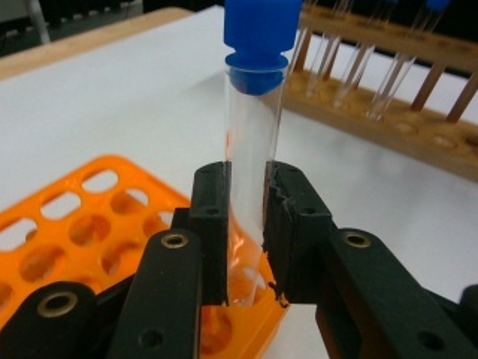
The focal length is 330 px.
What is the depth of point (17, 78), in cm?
33.1
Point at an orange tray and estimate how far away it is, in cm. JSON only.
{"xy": [70, 235], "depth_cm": 14.1}
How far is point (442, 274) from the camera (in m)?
0.193
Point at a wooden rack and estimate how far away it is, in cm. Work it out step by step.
Pixel: (439, 138)
Endpoints: (396, 150), (423, 36)
Size in the image = √((423 − 396)² + (150 − 36)²) = 117 px
Physical size ≈ 8.8 cm
Distance = focal length × physical size / size in the image = 330 × 8.8 / 117 = 24.8 cm
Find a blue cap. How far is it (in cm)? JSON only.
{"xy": [260, 20], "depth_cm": 5.5}
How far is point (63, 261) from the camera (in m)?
0.133
